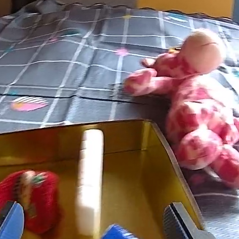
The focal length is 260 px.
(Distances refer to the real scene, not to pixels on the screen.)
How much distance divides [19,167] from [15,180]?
0.192ft

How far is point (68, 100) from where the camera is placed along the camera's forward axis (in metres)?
0.433

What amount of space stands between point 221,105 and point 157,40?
1.345 ft

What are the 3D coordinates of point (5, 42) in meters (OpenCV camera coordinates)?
(-0.325, -0.230, 0.679)

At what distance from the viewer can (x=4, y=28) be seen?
0.755m

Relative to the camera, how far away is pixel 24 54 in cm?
59.7

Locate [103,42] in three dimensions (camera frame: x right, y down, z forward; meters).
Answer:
(-0.038, -0.200, 0.654)

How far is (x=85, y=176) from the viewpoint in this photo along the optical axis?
0.736 ft

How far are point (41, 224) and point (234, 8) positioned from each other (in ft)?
3.289

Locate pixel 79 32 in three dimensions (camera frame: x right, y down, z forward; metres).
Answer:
(-0.106, -0.241, 0.682)

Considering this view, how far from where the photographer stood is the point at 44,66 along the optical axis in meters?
0.532

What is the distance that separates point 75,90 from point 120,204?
0.814ft

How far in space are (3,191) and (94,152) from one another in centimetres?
10.3

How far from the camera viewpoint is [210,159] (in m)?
0.248

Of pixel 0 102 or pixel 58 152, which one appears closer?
pixel 58 152

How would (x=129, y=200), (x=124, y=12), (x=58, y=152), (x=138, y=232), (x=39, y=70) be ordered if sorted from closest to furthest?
(x=138, y=232), (x=129, y=200), (x=58, y=152), (x=39, y=70), (x=124, y=12)

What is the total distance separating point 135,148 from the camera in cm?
32.8

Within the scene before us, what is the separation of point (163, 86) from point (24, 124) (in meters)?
0.220

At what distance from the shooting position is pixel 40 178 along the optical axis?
23.5 centimetres

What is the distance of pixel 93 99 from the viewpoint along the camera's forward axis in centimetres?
44.2

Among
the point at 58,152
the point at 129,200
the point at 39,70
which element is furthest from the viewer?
the point at 39,70

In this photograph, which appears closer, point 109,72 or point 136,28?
point 109,72

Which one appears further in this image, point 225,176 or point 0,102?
point 0,102
